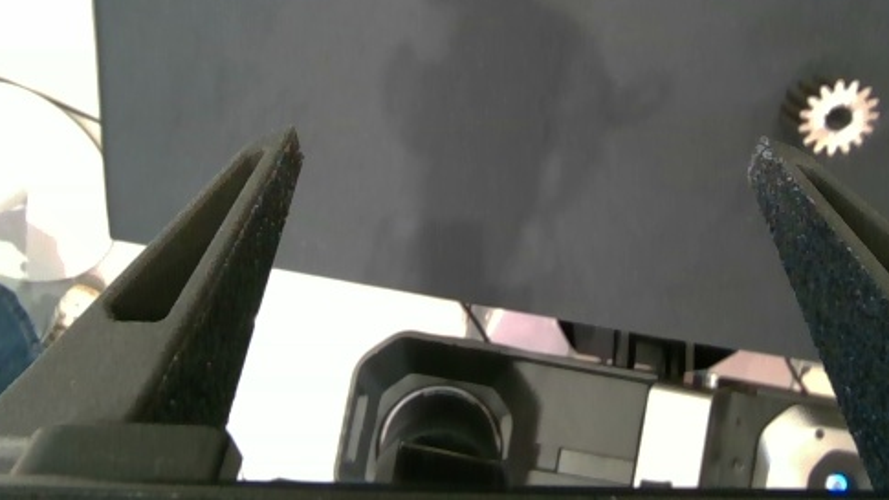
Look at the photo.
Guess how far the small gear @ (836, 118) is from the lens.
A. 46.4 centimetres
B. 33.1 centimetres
B. 33.1 centimetres
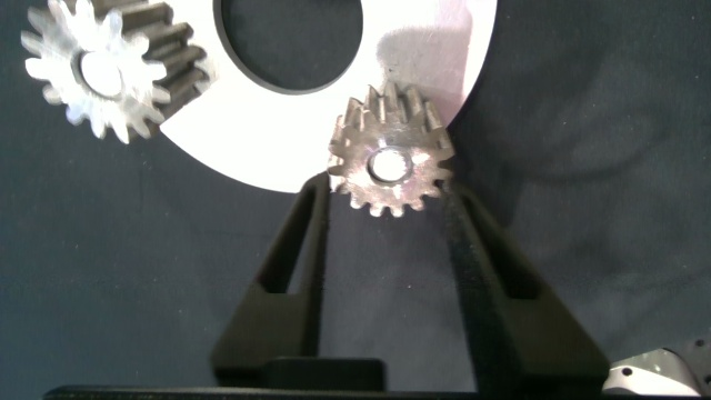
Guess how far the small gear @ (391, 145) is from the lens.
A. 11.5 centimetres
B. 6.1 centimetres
A. 11.5 centimetres
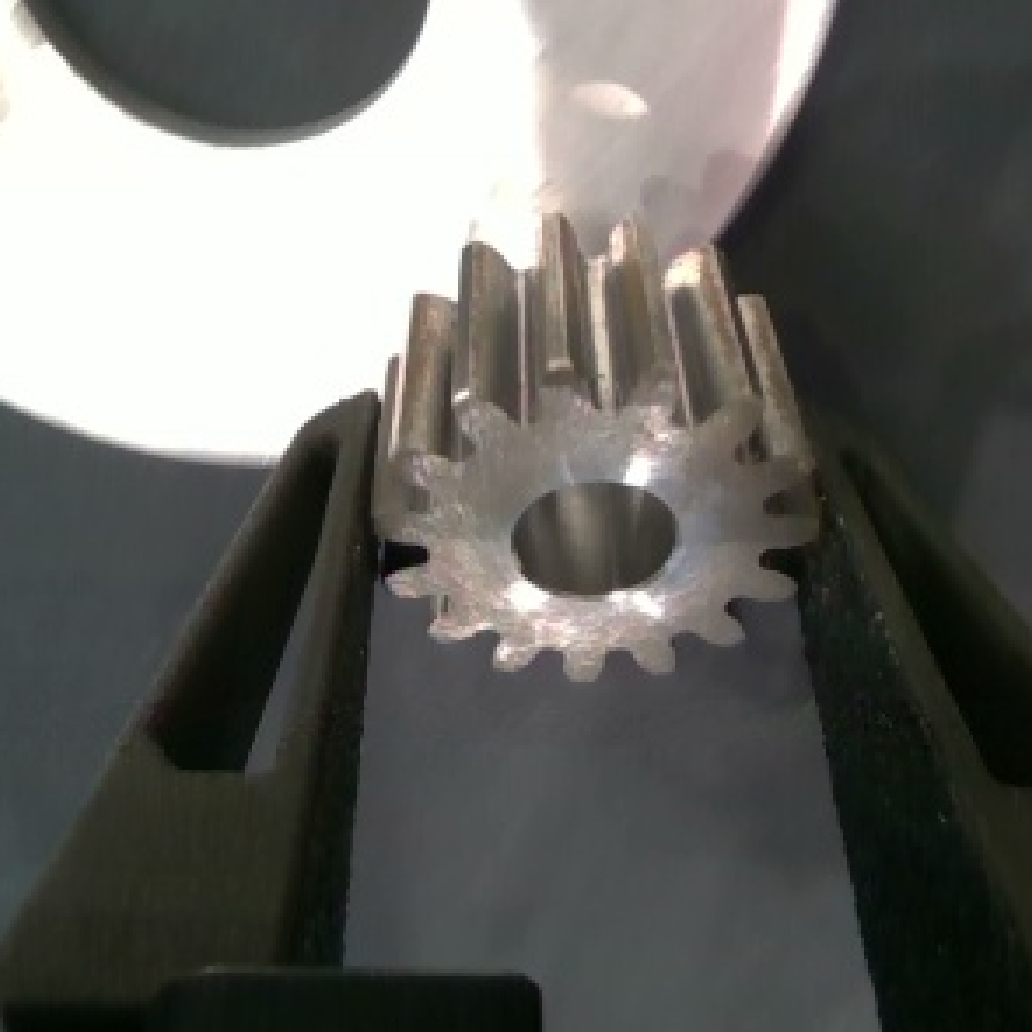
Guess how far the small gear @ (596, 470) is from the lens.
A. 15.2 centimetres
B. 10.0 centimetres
B. 10.0 centimetres
